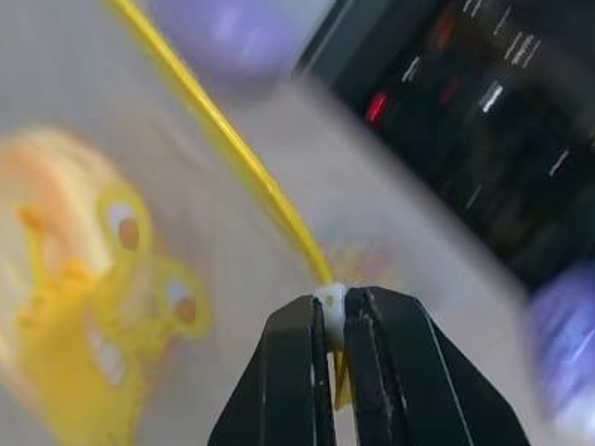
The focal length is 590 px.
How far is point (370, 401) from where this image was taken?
0.069m

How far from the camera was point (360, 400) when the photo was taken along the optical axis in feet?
0.227

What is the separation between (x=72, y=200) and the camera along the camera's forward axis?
18.8cm

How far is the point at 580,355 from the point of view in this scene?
0.438m

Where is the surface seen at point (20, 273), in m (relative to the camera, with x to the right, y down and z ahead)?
(-0.097, 0.018, 0.203)

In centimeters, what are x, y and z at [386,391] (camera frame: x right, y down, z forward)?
(1.1, 2.0, 7.0)

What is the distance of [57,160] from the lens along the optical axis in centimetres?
18.8

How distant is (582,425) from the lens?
1.366 feet

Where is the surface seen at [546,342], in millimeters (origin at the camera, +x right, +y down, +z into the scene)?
(193, 93, 453)

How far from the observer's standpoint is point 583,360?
435 mm

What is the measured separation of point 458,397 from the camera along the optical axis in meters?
0.067

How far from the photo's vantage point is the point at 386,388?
0.070m
